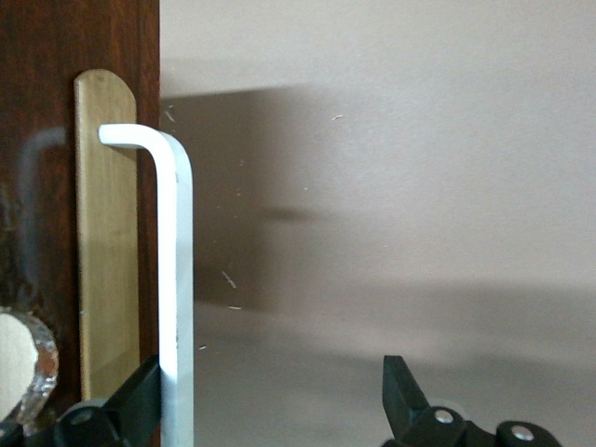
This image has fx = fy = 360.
Q1. Which is further into the scene, the spot at (532,19) or the spot at (66,397)?
A1. the spot at (532,19)

Q2. From this vantage point, how far off is the spot at (385,191)?
A2. 0.252 m

Q3. I want to know how far the spot at (529,343) is from the camera.
A3. 0.232 m

Q4. Between the spot at (436,43) and the spot at (155,286), what's closest to the camera?
A4. the spot at (155,286)

